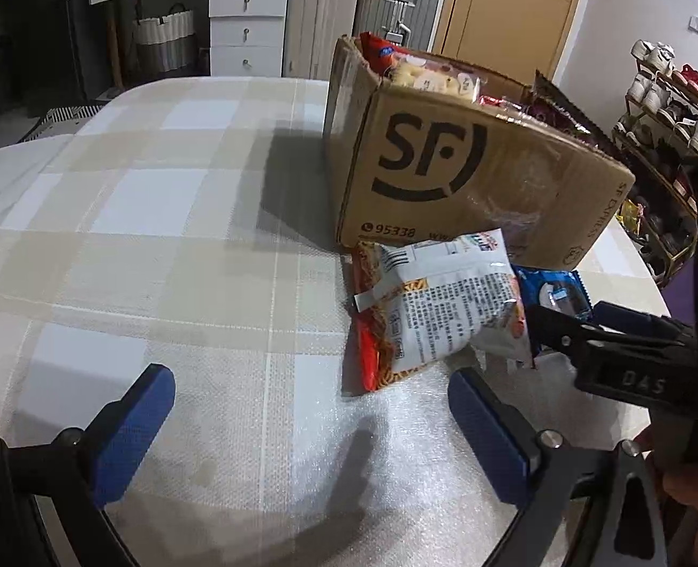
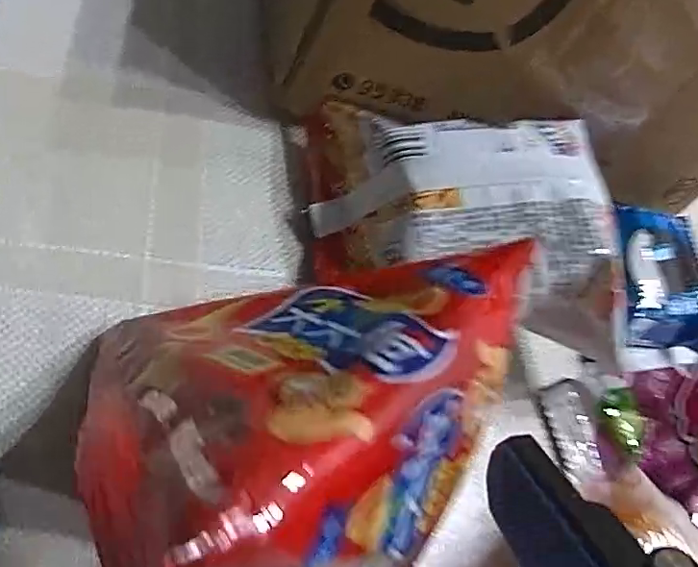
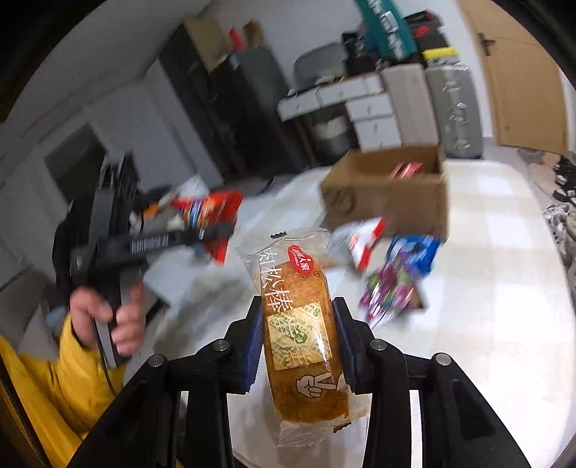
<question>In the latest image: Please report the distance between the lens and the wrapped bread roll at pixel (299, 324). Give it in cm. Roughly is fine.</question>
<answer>11 centimetres.</answer>
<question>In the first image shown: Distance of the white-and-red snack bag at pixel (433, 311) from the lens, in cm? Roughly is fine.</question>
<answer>16 centimetres.</answer>
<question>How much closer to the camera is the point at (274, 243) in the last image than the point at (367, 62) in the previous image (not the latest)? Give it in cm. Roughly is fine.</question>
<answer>5 centimetres.</answer>
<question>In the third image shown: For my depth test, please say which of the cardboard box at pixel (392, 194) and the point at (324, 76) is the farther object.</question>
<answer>The point at (324, 76).</answer>
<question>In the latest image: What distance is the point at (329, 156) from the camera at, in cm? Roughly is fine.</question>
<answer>202 centimetres.</answer>
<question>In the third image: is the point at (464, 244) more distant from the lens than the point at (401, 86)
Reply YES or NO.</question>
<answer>NO.</answer>
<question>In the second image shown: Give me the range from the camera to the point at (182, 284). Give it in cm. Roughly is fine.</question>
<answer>16 centimetres.</answer>
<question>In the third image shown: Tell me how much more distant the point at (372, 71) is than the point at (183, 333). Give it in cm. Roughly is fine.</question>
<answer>87 centimetres.</answer>
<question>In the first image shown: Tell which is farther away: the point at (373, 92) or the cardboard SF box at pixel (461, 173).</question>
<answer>The cardboard SF box at pixel (461, 173).</answer>
